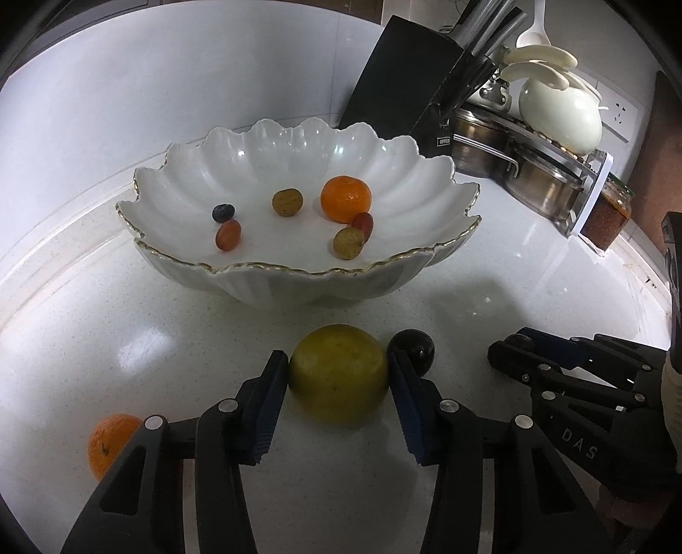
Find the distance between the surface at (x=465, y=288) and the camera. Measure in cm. 19.9 cm
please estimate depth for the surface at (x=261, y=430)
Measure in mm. 70 mm
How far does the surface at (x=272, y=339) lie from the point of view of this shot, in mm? 154 mm
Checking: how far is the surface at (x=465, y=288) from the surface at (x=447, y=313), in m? 0.037 m
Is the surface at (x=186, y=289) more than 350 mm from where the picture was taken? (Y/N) N
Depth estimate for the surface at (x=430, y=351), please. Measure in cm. 13.3 cm
